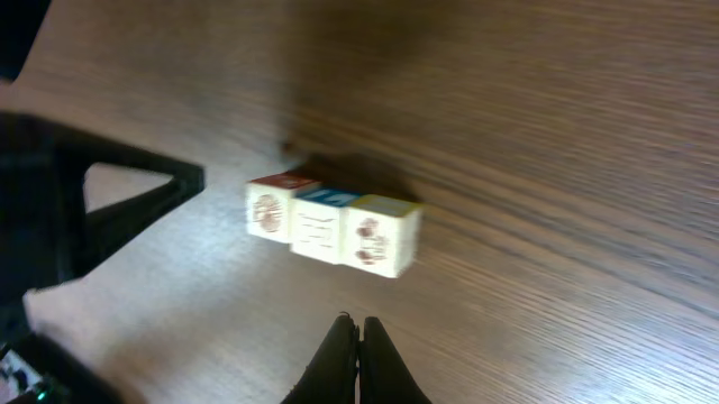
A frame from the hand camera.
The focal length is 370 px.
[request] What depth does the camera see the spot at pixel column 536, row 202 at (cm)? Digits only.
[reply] 16.5
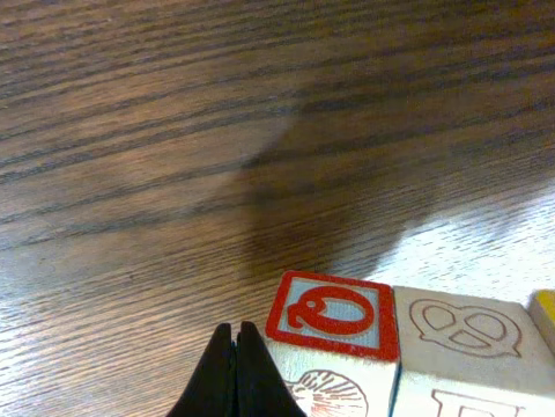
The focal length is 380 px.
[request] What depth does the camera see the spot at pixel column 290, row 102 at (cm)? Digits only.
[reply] 9.2
